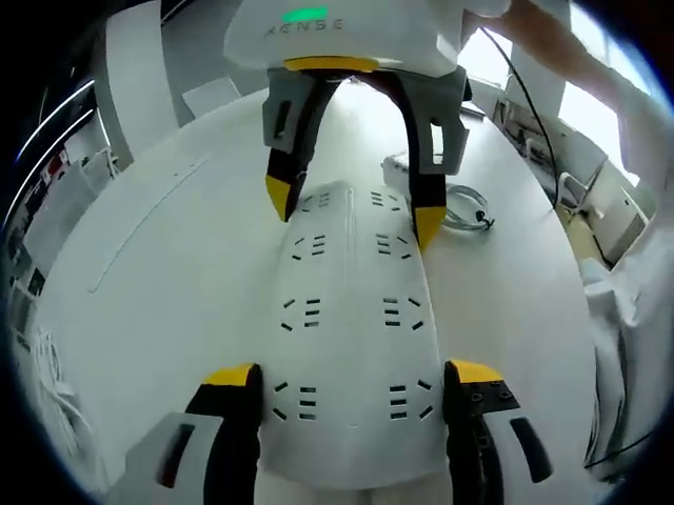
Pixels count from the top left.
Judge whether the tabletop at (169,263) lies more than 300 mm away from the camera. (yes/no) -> no
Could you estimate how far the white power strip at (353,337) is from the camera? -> approx. 96 mm
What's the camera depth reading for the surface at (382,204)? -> approx. 143 mm
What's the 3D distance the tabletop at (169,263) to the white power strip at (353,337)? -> approx. 197 mm
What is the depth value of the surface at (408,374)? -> approx. 88 mm
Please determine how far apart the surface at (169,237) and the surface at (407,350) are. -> approx. 259 mm
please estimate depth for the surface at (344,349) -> approx. 93 mm
